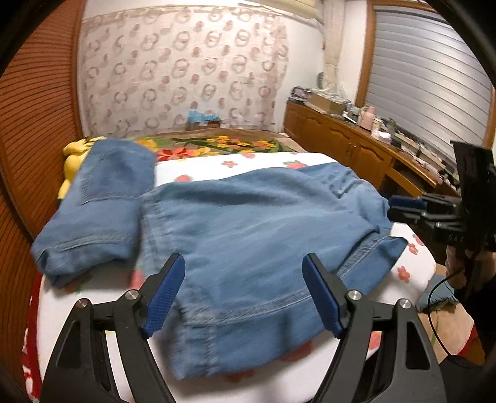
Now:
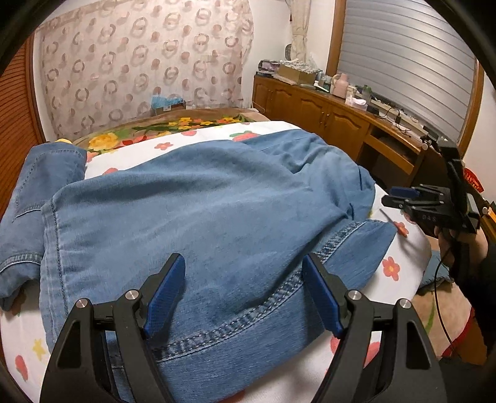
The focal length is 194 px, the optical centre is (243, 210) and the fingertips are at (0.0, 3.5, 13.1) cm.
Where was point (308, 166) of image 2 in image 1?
[346, 195]
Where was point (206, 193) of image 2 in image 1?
[282, 207]
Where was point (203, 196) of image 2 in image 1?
[280, 209]
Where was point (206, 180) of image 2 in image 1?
[281, 198]
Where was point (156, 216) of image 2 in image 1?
[246, 219]
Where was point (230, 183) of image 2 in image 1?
[296, 202]
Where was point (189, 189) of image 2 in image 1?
[270, 203]
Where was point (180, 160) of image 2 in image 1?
[259, 179]
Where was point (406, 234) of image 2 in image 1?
[416, 252]
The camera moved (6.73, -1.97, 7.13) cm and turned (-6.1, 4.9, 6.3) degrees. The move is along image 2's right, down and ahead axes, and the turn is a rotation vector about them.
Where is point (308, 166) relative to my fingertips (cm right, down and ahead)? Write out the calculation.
In image 1: (346, 195)
Lens distortion: too large to triangulate
Depth by eye ≈ 27.8 cm
Right of the camera ≈ 9.9 cm
Down from the camera ≈ -6.7 cm
Offset = (right, down, depth) - fingertips = (9.9, -6.7, 27.8) - (0.0, 3.5, 13.1) = (9.9, -10.2, 14.7) cm
Between the fingers? no
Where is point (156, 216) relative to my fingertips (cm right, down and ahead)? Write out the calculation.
In image 1: (246, 219)
Lens distortion: too large to triangulate
Depth by eye ≈ 16.3 cm
Right of the camera ≈ -7.9 cm
Down from the camera ≈ 0.5 cm
Offset = (right, down, depth) - fingertips = (-7.9, 0.5, 16.3) - (0.0, 3.5, 13.1) = (-7.9, -3.0, 3.2) cm
Between the fingers? no
